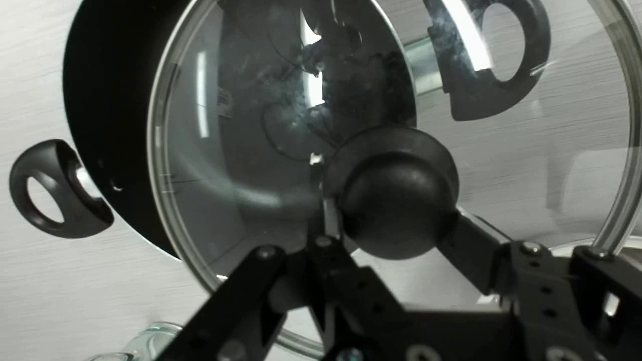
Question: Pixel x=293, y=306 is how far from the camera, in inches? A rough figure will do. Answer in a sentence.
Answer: The distance from the camera to pixel x=293, y=306 is 5 inches.

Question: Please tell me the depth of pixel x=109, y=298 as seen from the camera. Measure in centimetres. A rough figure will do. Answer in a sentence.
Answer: Pixel x=109, y=298 appears at a camera distance of 51 centimetres.

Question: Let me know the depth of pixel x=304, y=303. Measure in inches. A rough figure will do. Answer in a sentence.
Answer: The range from the camera to pixel x=304, y=303 is 5 inches.

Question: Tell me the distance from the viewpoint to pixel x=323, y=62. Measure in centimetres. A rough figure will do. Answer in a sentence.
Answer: The z-distance from the camera to pixel x=323, y=62 is 19 centimetres.

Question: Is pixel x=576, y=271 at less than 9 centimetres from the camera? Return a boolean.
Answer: false

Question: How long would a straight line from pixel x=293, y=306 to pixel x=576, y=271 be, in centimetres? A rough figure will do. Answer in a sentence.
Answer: Pixel x=293, y=306 and pixel x=576, y=271 sit about 9 centimetres from each other.

